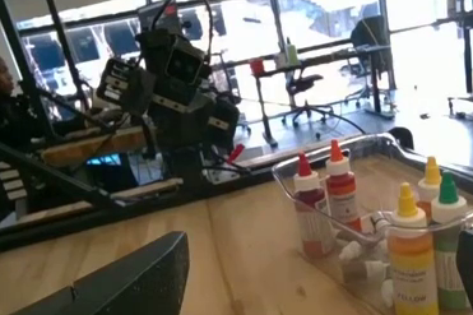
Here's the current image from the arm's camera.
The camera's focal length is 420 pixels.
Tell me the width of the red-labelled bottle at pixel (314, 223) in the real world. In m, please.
0.036 m
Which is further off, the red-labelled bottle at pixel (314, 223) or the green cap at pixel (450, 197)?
the red-labelled bottle
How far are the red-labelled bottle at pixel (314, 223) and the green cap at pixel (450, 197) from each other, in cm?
18.0 cm
